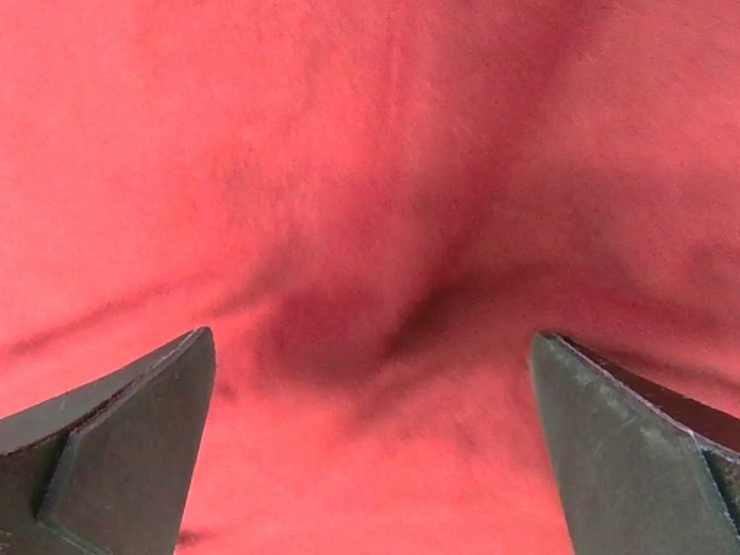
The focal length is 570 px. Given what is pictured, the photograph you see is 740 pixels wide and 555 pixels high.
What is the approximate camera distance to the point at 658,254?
0.479ft

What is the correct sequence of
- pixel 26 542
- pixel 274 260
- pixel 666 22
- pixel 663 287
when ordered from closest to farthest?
pixel 26 542 < pixel 666 22 < pixel 663 287 < pixel 274 260

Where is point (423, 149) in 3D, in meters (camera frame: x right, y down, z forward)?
(0.014, -0.033, 0.148)

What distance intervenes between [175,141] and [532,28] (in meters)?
0.10

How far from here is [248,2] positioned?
0.468ft

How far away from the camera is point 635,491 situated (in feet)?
0.29

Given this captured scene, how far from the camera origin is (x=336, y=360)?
7.27 inches

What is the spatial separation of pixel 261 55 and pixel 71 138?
69 millimetres

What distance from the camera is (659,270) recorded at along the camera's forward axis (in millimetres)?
147

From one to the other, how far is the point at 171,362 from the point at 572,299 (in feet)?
0.34

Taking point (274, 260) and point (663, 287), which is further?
point (274, 260)

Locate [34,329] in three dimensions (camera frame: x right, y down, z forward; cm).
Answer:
(-12.6, 2.0, 21.3)

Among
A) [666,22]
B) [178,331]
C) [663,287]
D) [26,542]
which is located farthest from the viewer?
[178,331]

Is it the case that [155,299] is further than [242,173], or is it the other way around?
[155,299]

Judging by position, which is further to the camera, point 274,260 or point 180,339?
point 274,260

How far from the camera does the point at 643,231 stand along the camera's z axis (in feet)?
0.47

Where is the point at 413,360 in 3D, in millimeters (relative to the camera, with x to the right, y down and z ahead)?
(13, 26, 178)

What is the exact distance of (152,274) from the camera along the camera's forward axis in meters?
0.19

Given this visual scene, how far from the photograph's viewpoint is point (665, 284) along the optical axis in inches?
5.85

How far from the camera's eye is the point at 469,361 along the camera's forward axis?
17.4cm

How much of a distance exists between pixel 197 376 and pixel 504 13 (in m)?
0.11

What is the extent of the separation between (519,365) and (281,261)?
78 millimetres

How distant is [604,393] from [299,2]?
113 millimetres
